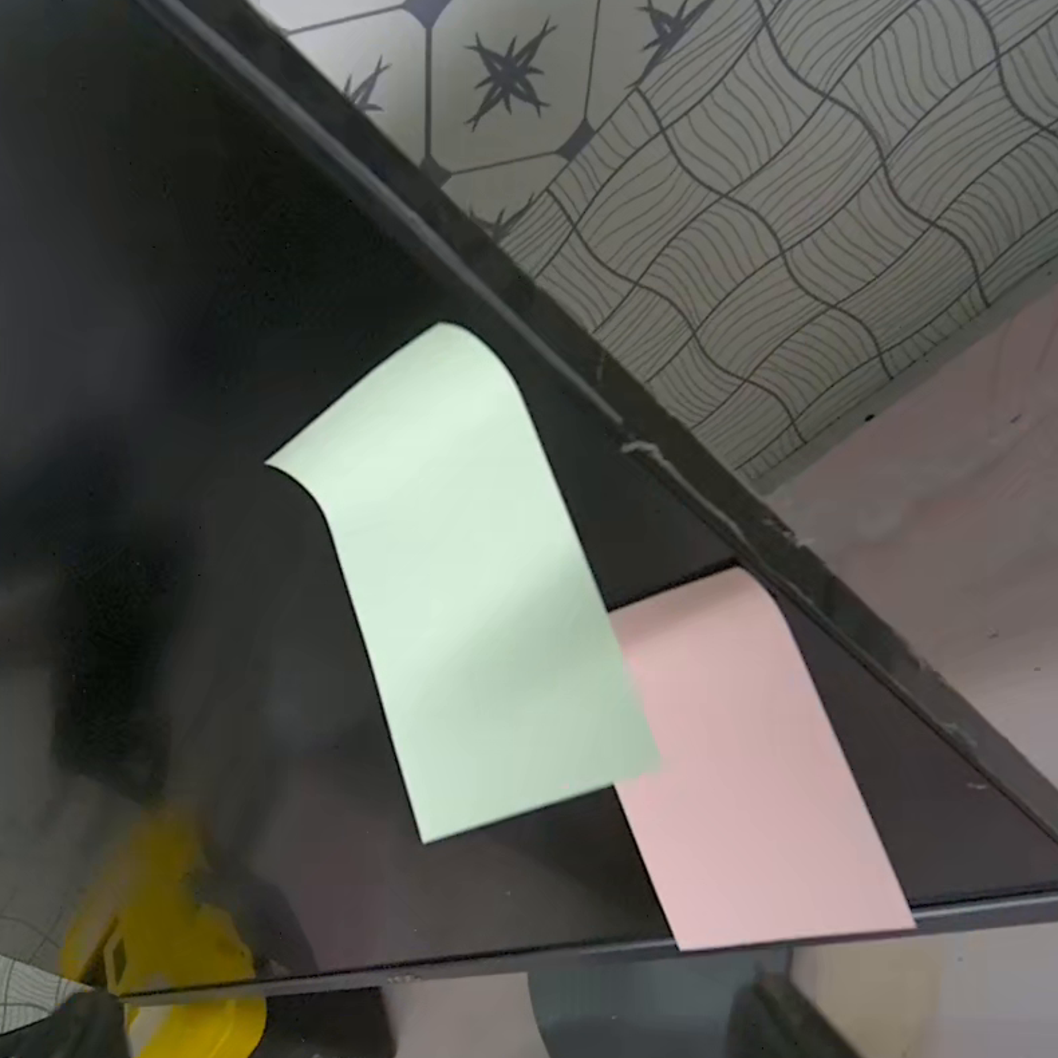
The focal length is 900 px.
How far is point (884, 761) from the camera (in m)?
0.22
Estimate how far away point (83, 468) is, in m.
0.18
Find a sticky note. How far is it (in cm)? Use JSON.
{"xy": [514, 718], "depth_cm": 14.6}
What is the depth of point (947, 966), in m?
0.43
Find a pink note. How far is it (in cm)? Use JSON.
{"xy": [756, 836], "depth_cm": 18.7}
